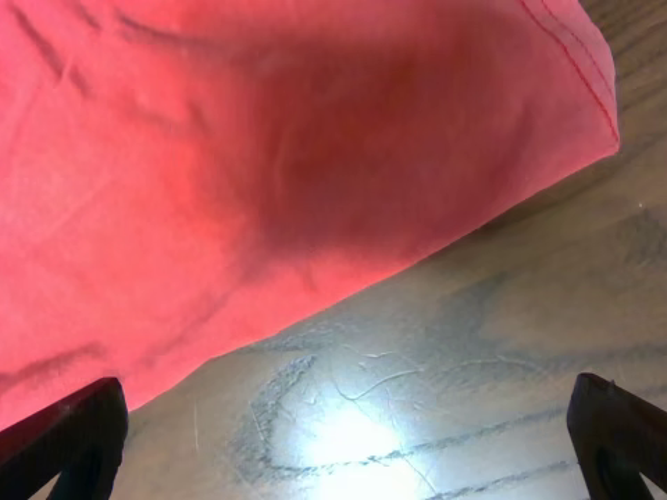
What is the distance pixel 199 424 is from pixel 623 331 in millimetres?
167

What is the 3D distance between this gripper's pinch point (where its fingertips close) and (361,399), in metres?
0.085

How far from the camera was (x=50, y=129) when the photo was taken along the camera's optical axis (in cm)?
18.8

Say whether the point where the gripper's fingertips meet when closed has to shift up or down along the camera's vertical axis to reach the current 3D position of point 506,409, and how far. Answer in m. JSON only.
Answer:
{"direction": "down", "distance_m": 0.025}

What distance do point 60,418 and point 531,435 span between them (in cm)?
15.5

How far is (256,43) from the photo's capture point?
170mm

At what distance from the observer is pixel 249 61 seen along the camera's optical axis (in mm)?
172

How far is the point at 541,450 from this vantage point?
166 mm

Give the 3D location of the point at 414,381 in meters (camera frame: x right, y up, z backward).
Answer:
(0.031, -0.050, -0.172)

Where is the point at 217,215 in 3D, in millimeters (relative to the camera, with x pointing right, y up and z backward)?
(-46, 14, -181)

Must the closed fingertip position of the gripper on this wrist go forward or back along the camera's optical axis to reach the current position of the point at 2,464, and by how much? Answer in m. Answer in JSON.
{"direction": "back", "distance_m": 0.031}

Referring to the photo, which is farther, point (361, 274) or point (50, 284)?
point (50, 284)

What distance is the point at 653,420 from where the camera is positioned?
71 mm

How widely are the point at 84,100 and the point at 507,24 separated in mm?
167

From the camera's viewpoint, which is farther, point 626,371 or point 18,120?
point 18,120

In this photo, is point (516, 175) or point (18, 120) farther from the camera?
point (18, 120)

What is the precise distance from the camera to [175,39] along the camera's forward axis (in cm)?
17.5

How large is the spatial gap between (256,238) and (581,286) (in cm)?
12.3

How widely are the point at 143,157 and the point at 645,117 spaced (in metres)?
0.188

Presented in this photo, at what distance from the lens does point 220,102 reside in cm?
17.6

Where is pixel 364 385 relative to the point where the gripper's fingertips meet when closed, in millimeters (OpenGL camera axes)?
(10, -18, -80)

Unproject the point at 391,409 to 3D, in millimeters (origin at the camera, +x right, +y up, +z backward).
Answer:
(22, -62, -174)

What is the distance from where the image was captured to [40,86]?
0.187 metres

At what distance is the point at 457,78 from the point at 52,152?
0.166 meters

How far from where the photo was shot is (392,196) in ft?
0.558
